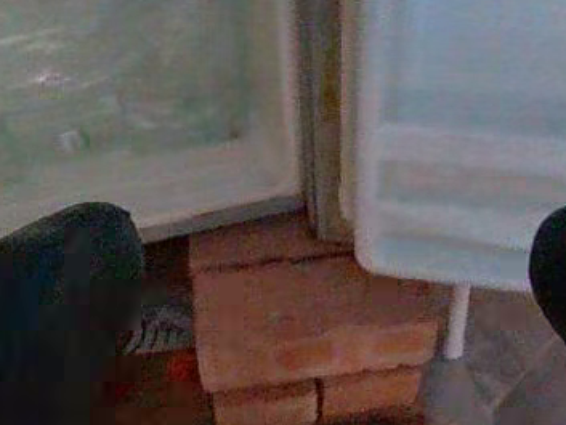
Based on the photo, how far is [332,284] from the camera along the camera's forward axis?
57.2 centimetres

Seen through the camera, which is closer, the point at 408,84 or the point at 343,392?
the point at 408,84

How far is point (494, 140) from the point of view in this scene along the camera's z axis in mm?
382

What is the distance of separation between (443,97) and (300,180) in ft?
0.56

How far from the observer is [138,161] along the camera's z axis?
2.041ft

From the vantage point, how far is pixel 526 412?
0.69 meters

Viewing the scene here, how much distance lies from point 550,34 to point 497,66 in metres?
0.04

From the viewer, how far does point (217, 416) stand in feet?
1.91

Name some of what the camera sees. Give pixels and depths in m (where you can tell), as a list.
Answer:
- bricks (305, 337): 0.540 m
- clear bottom drawer (24, 90)

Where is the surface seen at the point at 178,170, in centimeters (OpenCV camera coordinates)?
(-9.7, -3.9, 61.3)

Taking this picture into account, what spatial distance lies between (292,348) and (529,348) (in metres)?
0.34

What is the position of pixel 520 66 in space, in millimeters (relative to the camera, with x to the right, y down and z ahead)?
(155, -95, 421)

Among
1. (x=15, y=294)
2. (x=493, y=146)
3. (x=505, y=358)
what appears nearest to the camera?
(x=15, y=294)

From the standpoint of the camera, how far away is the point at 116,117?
0.61 meters

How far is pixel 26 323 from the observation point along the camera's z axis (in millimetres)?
67

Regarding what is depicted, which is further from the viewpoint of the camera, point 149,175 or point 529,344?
point 529,344

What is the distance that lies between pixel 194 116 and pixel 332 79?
0.22 m

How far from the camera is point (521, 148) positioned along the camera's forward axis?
382 millimetres
